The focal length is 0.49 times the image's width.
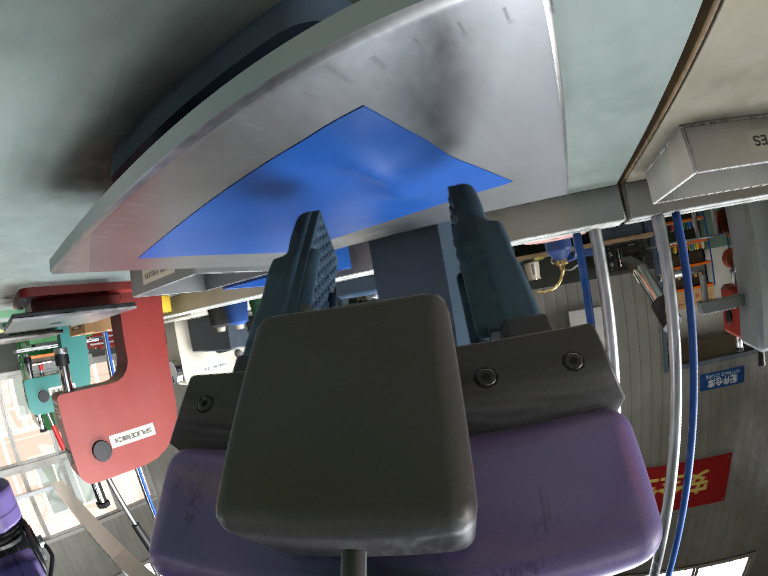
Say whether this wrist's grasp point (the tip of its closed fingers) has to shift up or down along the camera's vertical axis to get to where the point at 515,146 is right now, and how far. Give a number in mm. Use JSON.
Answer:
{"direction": "up", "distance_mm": 32}

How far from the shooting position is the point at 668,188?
344 mm

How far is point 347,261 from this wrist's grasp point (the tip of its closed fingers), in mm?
540

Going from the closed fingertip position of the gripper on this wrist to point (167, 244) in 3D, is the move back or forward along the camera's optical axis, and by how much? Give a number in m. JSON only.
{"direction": "forward", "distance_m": 0.040}

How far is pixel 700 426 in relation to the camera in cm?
295.2

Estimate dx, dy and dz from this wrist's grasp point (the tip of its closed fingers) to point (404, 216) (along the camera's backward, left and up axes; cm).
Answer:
(-10.1, -1.2, 2.3)

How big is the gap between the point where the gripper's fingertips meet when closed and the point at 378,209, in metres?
0.067

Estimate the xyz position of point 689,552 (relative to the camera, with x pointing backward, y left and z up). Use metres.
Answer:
(-2.848, -3.994, -3.458)

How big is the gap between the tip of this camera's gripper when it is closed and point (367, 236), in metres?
0.161

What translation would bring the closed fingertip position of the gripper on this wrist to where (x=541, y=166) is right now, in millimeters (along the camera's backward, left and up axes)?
(-20, -79, 36)

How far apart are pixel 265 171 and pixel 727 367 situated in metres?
4.720

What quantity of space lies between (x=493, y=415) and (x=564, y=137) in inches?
5.03

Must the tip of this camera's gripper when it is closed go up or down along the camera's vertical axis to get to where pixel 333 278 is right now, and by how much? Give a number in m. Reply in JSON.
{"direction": "down", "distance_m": 0.023}

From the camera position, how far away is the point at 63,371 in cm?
52.3

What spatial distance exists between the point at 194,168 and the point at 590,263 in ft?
13.497

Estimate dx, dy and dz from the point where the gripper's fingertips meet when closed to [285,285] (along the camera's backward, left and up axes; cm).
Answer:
(4.0, 3.3, -2.6)

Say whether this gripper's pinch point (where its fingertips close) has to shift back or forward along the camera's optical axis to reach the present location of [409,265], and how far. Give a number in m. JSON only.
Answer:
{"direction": "forward", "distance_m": 0.179}

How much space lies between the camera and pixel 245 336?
1.417 meters

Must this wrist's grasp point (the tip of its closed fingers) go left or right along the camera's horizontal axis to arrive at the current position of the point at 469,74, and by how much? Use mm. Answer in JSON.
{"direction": "right", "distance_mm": 20}

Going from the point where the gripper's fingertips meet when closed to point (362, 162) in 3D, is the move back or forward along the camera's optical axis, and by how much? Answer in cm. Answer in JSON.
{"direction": "back", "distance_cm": 3.0}
